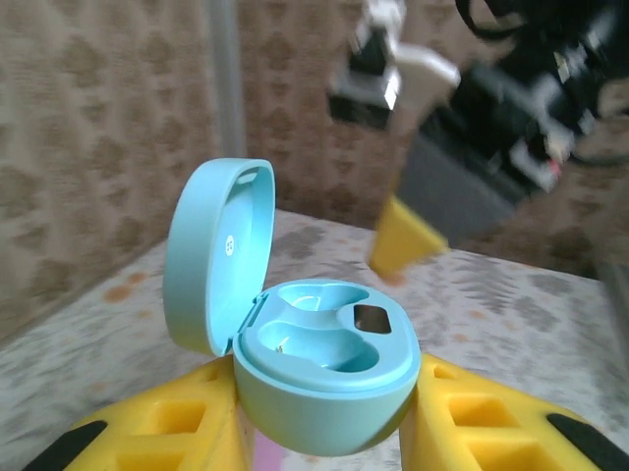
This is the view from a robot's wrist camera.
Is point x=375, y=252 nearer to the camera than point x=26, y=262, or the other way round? point x=375, y=252
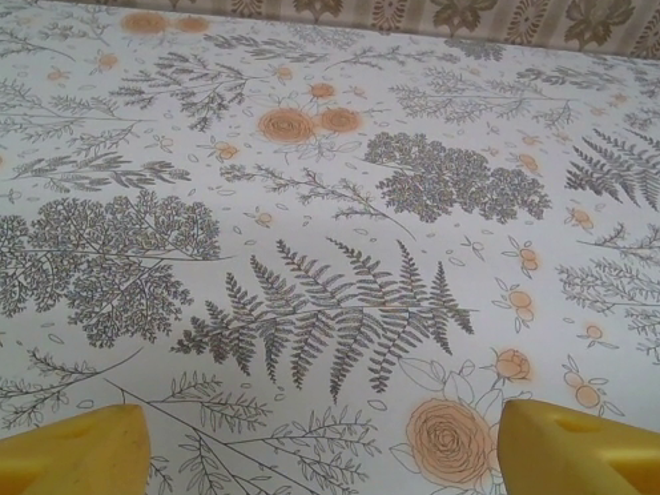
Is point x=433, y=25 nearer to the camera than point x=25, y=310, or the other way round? point x=25, y=310
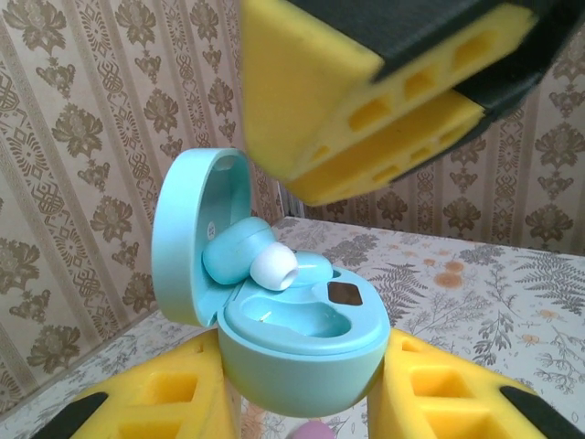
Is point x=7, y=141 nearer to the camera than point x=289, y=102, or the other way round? point x=289, y=102
